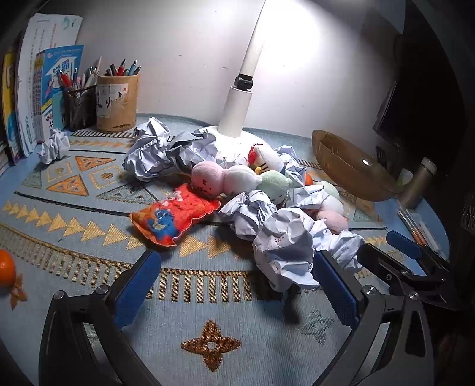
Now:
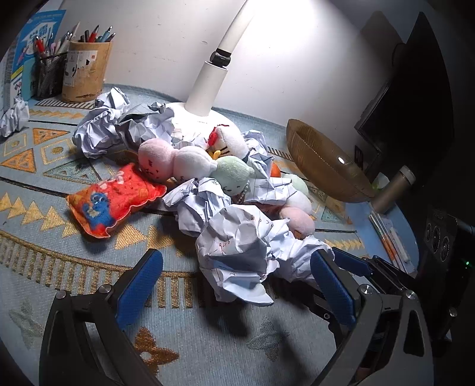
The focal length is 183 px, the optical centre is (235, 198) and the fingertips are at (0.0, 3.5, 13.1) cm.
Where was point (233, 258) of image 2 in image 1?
[286, 250]
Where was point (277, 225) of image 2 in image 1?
[317, 224]
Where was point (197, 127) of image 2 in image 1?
[234, 147]
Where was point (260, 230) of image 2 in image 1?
[305, 226]
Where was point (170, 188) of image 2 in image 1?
[223, 202]
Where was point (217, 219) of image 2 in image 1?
[270, 221]
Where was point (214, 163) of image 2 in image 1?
[259, 178]
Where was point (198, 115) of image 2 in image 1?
[231, 136]
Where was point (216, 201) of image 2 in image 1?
[265, 209]
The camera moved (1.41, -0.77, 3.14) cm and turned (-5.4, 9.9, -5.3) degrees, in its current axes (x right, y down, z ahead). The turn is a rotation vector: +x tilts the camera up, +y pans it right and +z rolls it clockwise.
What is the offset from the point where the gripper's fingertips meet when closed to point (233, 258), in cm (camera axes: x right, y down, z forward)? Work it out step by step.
Match in image 1: (286, 250)
Lens distortion: too large to triangulate
Depth ≈ 10.7 cm
Right of the camera = (x − centre x) × depth / focal length = (233 − 235) × 10.7 / 183 = -0.1 cm
Down from the camera = (y − centre y) × depth / focal length = (258 − 198) × 10.7 / 183 = 3.5 cm
From the fingertips = (right, down, depth) − fingertips = (-0.1, 3.5, 10.7) − (0.0, 3.5, 13.1) = (-0.1, 0.0, -2.4) cm
If I closed now, would that point be between the fingertips? yes
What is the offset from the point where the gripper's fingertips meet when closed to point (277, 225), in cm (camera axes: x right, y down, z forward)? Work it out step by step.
Match in image 1: (317, 224)
Lens distortion: too large to triangulate
Depth ≈ 14.7 cm
Right of the camera = (x − centre x) × depth / focal length = (277 − 235) × 14.7 / 183 = 3.4 cm
Down from the camera = (y − centre y) × depth / focal length = (225 − 198) × 14.7 / 183 = 2.2 cm
From the fingertips = (right, down, depth) − fingertips = (3.4, 2.2, 14.7) − (0.0, 3.5, 13.1) = (3.4, -1.3, 1.6) cm
If I closed now, would that point be between the fingertips? no
